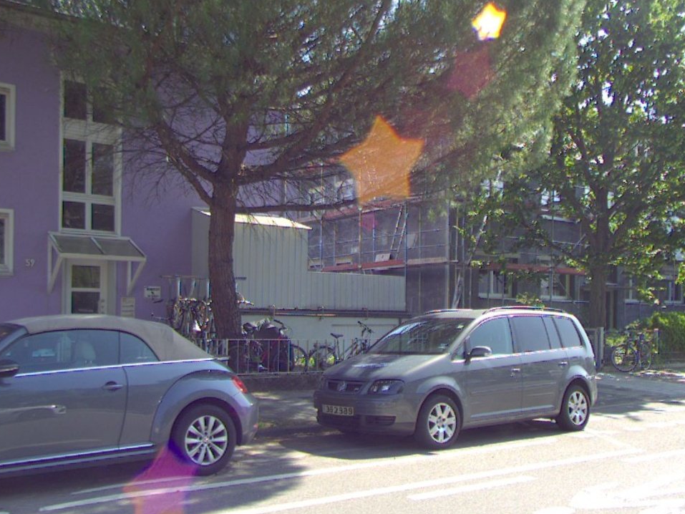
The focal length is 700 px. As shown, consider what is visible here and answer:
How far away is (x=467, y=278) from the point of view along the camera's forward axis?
78.9ft

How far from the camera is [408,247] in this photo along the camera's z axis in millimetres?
24929

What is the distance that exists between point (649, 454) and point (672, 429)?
1879 mm

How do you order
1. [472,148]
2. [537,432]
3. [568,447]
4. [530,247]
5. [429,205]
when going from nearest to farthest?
[568,447] → [537,432] → [472,148] → [429,205] → [530,247]

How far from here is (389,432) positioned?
8.54 m

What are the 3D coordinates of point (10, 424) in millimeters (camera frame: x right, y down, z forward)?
(-2672, 1296, 5460)

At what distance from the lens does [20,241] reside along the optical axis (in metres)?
15.7

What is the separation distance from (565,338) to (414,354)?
2.89m

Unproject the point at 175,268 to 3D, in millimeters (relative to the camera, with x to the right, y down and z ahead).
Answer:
(-4322, 273, 17926)

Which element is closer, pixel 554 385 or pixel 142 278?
pixel 554 385

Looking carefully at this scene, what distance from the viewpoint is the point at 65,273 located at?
1655cm

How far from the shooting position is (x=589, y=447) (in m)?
7.77

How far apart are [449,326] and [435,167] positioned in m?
3.35

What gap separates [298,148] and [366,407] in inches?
181

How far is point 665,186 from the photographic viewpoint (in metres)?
20.0

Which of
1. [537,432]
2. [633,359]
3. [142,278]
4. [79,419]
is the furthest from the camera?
[633,359]

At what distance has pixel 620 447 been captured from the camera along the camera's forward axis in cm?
782

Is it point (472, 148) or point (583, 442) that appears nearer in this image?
point (583, 442)

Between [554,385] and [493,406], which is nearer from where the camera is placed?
[493,406]

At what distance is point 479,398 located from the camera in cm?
861

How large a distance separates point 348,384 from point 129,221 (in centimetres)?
1082

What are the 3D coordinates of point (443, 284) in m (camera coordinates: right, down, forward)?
(3.14, 0.84, 22.22)

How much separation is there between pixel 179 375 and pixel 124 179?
39.0ft
